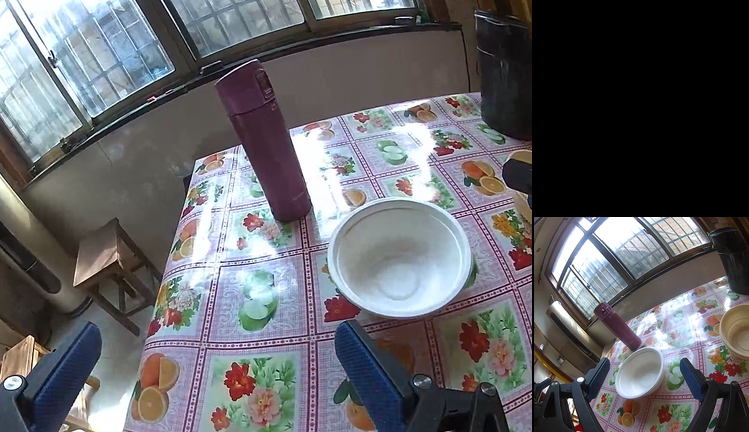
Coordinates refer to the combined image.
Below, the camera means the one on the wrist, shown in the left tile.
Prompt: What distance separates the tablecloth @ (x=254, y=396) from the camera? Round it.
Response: The tablecloth @ (x=254, y=396) sits about 0.23 metres away.

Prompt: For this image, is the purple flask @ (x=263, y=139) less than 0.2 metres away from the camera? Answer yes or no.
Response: no

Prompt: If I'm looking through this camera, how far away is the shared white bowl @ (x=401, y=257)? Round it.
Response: I'd estimate 0.30 metres.

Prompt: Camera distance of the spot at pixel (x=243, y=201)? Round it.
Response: About 0.48 metres from the camera.

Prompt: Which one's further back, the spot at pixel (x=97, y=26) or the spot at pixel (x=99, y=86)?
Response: The spot at pixel (x=99, y=86) is more distant.

